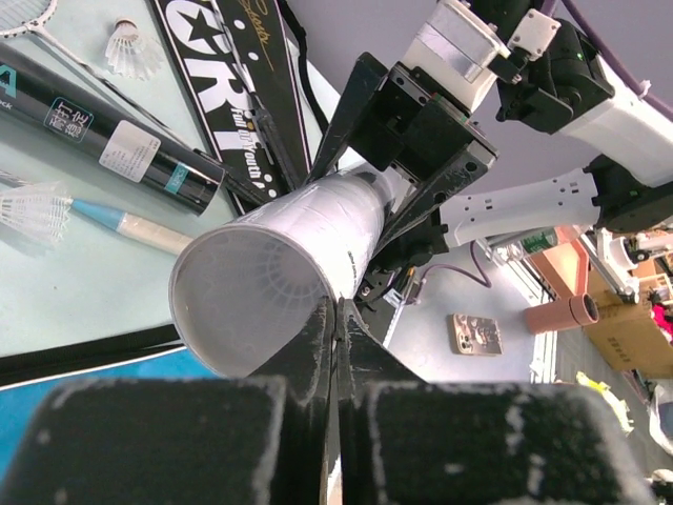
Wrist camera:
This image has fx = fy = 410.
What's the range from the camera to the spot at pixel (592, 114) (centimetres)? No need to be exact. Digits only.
36
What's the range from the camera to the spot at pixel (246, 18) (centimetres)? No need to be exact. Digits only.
68
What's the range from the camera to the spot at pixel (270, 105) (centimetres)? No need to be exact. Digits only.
65
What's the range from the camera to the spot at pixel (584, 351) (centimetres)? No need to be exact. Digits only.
266
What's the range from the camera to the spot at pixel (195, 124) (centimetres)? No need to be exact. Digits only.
56
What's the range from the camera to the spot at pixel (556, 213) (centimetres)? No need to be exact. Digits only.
52
